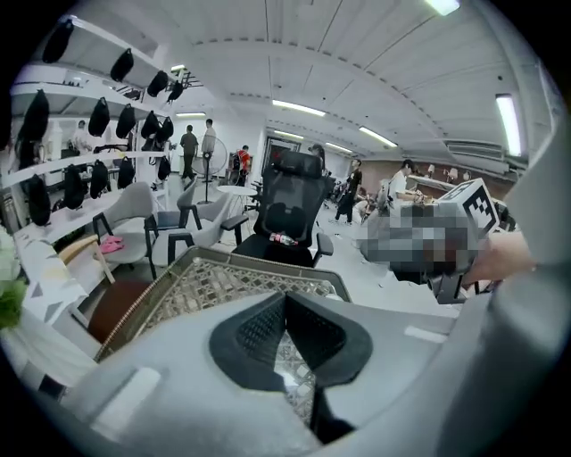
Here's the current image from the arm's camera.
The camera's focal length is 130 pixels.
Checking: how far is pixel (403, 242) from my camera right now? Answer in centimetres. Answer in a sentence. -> Seen from the camera, pixel (403, 242) lies at a depth of 13.2cm.
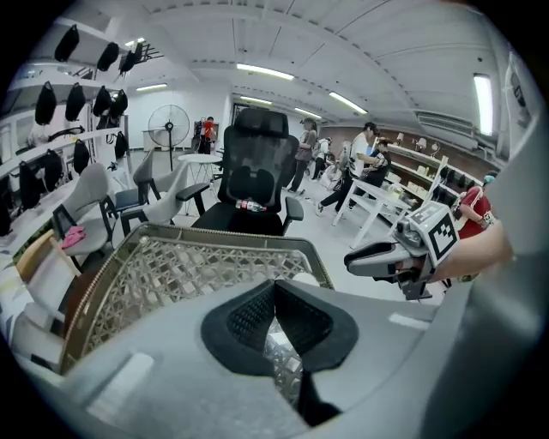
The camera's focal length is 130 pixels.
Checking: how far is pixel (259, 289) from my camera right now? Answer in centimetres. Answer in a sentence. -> Seen from the camera, pixel (259, 289) lies at a depth of 8.7cm.
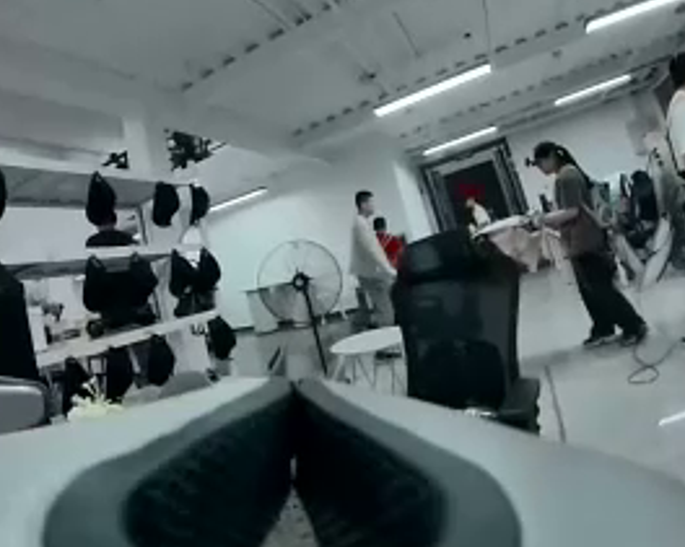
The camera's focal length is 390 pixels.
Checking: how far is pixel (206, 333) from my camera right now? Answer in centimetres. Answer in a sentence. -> Seen from the camera, pixel (206, 333) lies at a depth of 248.4cm.
